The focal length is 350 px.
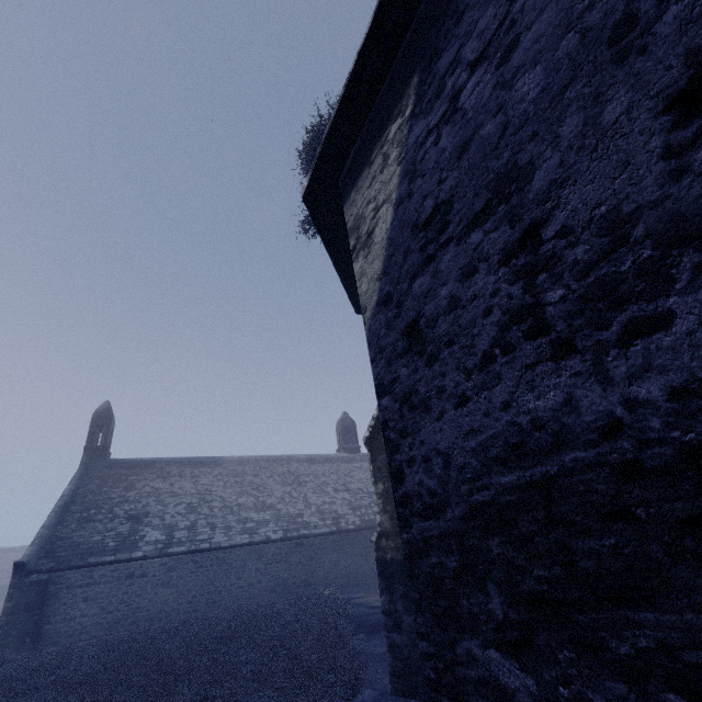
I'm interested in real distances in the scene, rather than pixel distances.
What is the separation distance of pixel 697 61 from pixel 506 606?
10.1 ft

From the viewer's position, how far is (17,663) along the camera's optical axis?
418 inches

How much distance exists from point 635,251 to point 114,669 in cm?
1187

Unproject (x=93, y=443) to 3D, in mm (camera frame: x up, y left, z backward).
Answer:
(-6123, 16992, -23188)

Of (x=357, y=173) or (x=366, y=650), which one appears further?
(x=366, y=650)

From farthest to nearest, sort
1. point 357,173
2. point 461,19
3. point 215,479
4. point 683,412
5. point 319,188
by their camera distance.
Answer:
point 215,479 > point 319,188 > point 357,173 > point 461,19 > point 683,412

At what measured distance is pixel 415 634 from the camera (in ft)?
18.3

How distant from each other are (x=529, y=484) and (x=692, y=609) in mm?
814

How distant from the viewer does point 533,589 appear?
2.07 metres

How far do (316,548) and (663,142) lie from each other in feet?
75.4

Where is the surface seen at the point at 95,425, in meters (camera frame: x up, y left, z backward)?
(-4.99, 17.20, -23.67)

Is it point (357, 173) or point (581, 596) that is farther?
point (357, 173)

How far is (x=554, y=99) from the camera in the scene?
229 cm

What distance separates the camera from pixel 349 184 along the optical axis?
17.3 ft

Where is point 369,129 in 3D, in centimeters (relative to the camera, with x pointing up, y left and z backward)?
(305, -25, -484)

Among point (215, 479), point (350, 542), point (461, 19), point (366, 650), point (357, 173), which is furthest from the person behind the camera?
point (215, 479)

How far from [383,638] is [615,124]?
35.6 feet

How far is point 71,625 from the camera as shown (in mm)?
15016

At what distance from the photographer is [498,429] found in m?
2.41

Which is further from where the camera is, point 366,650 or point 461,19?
point 366,650

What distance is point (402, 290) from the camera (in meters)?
3.68

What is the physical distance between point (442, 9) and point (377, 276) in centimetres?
272

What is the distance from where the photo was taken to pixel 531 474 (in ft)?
7.09
